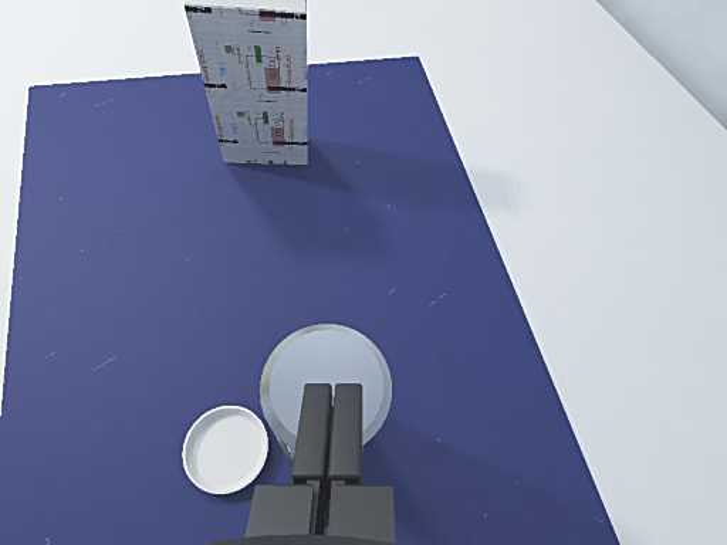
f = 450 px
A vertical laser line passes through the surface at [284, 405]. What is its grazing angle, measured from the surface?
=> 90°
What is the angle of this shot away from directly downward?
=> 27°
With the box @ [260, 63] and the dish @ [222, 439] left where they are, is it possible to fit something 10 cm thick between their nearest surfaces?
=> yep
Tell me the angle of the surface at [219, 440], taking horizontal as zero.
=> 0°
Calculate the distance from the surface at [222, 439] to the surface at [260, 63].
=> 24 cm
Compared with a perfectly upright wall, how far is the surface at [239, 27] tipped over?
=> 0°
